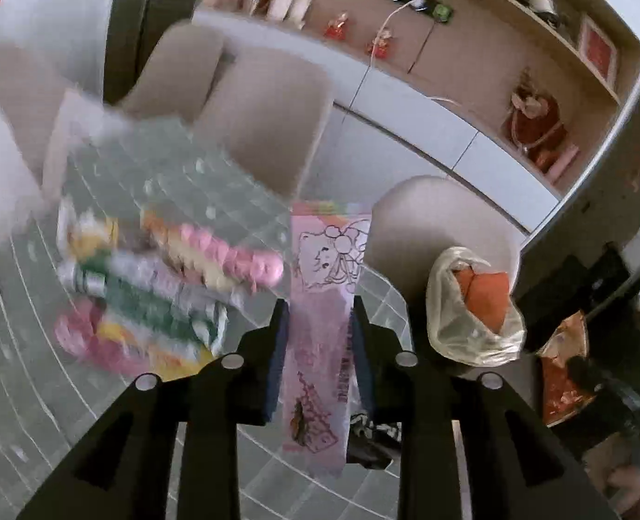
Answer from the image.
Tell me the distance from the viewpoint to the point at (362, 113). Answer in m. It's about 0.876 m away.
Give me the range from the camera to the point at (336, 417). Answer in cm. Roughly 11.3 cm from the viewpoint.
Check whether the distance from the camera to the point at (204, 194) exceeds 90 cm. No
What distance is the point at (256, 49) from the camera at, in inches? About 28.4 in.
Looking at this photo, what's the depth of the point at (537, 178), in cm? Somewhere near 74.5 cm.
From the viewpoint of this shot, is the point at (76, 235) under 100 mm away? No
